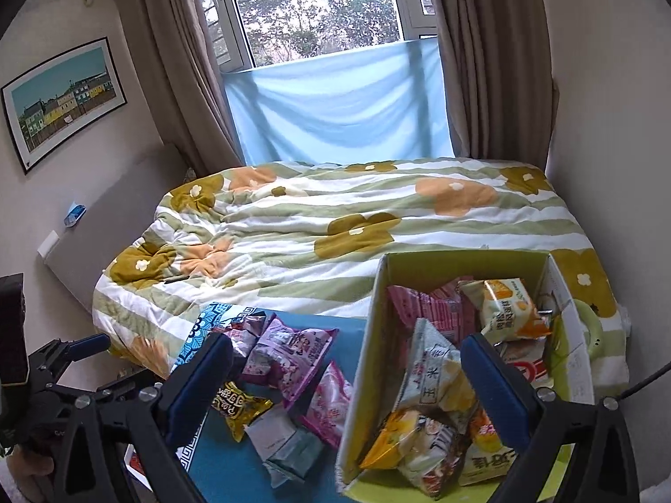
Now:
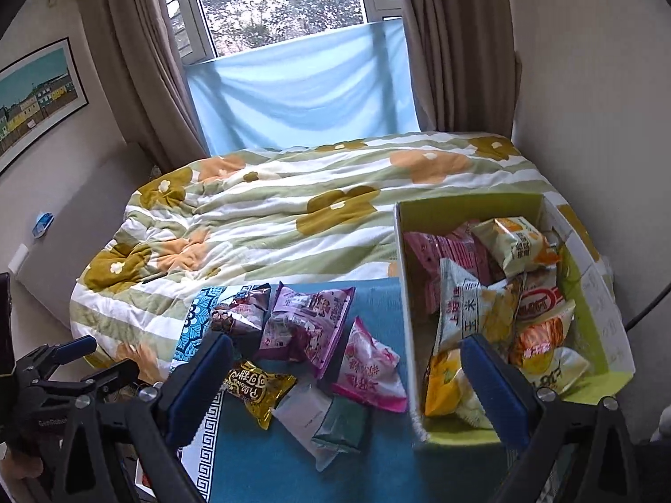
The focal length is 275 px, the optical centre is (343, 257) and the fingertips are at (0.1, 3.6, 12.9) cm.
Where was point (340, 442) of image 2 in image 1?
[289, 469]
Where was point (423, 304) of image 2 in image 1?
[399, 357]
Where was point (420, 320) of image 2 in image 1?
[395, 372]
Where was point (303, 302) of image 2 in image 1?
[284, 339]
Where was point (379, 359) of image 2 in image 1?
[342, 404]
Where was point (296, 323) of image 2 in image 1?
[273, 358]
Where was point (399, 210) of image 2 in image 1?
[386, 262]
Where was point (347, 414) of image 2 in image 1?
[304, 446]
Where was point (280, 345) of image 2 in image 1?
[260, 373]
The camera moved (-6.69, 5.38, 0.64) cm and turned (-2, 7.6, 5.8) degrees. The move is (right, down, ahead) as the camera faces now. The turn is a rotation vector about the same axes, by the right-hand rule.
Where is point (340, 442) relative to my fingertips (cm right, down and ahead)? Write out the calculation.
Match in image 1: (289, 469)
Lens distortion: too large to triangulate
Estimated depth: about 24.4 cm
Right of the camera: about -0.3 cm
Down from the camera: about 19.6 cm
Offset = (right, down, depth) - fingertips = (-0.3, 19.6, 24.4) - (0.1, 3.6, 12.9) = (-0.4, 16.0, 11.5) cm
Between the fingers? no
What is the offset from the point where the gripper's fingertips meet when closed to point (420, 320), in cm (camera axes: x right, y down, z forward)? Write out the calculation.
Match in image 1: (395, 372)
Lens distortion: small
Corrected for the turn = (395, 372) rotated by (2, -7.6, -5.8) degrees = (368, 355)
Disparity in x = 368 - 420 = -52 px
Pixels from centre = 368 - 343 = 25 px
Depth = (focal length * move right - pixels from centre * move ahead) / disparity = (275 * (-6.69) - 25 * 0.64) / (-52) = (-1839.75 - 16) / (-52) = -1855.75 / (-52) = 35.7 cm
Right of the camera: about 10.5 cm
Down from the camera: about 8.6 cm
Offset = (right, down, depth) - fingertips = (10.5, 8.6, 35.7) - (0.1, 3.6, 12.9) = (10.4, 5.0, 22.8) cm
Between the fingers? no
